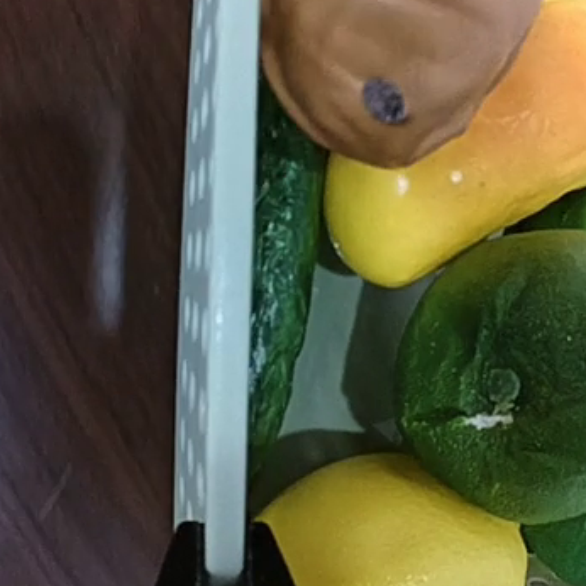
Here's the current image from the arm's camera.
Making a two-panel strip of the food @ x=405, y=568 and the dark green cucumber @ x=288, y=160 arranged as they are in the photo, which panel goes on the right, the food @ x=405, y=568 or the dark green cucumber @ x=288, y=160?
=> The food
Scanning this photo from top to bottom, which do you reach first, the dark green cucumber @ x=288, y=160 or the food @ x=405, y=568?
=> The dark green cucumber
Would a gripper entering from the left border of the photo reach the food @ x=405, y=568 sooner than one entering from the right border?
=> No
